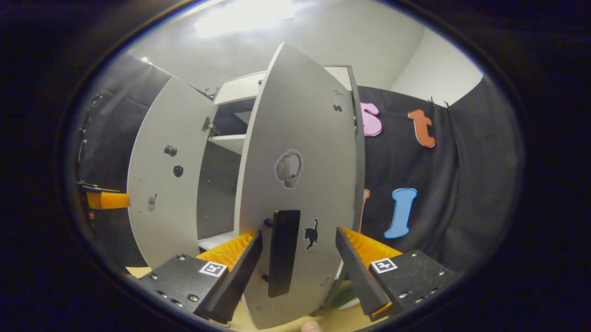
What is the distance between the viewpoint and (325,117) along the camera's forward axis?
243mm

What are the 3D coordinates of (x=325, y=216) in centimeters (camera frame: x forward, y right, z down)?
(22.5, 4.8, 8.7)

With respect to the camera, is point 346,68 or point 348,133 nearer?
point 348,133

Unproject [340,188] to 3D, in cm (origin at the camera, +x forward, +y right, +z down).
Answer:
(25.9, 8.2, 3.9)

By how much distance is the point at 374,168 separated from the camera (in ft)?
2.054

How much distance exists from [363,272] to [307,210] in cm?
13.8

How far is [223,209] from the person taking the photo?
0.560 meters

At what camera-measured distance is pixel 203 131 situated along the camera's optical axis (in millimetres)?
421

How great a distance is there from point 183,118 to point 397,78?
2.604m

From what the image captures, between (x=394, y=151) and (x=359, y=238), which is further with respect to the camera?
(x=394, y=151)

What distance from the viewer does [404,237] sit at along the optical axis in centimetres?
53.4

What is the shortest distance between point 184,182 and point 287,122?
0.397m

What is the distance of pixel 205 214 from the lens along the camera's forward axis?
0.454 m

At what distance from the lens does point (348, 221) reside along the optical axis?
0.905ft

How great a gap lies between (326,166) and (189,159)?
0.412m

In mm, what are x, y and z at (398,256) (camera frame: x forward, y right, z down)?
(65, 69, 66)

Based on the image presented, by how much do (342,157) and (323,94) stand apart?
0.470ft

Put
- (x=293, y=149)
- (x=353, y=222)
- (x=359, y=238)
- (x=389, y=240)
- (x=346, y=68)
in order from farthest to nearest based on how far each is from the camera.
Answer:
(x=389, y=240)
(x=346, y=68)
(x=353, y=222)
(x=293, y=149)
(x=359, y=238)

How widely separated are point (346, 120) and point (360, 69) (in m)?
2.090

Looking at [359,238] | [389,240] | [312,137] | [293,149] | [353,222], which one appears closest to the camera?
[359,238]

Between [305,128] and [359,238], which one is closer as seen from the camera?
[359,238]

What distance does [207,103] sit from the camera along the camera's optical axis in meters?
0.404

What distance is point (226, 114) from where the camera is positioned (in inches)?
20.32
